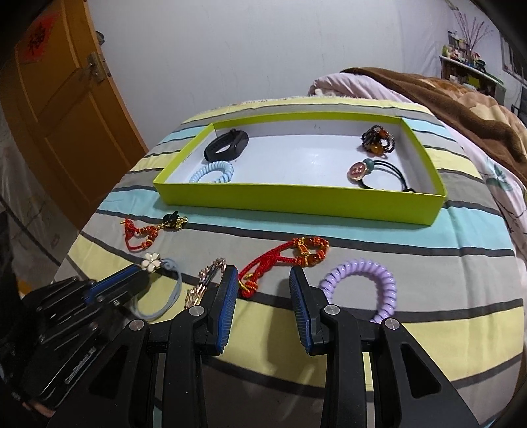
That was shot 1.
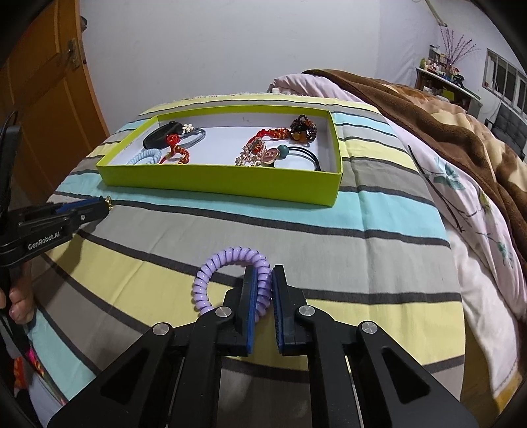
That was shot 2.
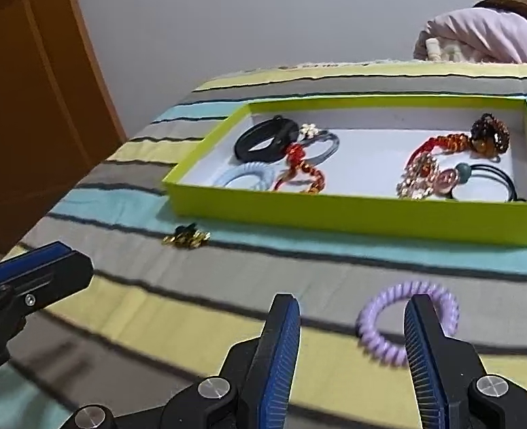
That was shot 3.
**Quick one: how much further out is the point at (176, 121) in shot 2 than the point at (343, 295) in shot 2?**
6.5 inches

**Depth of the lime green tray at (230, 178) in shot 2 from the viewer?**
6.4 inches

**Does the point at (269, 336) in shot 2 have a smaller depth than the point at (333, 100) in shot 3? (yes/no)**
yes

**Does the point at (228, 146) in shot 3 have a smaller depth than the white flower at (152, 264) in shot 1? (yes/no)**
no

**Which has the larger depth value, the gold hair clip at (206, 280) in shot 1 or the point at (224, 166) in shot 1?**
the point at (224, 166) in shot 1

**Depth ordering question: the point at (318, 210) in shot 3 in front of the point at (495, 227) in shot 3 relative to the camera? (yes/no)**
no

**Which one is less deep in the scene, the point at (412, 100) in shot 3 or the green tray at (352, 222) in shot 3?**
the green tray at (352, 222) in shot 3

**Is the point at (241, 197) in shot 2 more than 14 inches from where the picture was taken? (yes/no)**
no

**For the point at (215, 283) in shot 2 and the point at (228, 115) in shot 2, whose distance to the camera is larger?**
the point at (228, 115) in shot 2

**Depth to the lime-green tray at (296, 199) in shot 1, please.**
6.0 inches

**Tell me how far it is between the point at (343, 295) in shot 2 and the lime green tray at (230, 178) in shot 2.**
4.8 inches

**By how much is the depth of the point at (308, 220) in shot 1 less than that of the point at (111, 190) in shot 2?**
1.6 inches

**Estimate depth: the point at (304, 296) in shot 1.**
3.5 inches

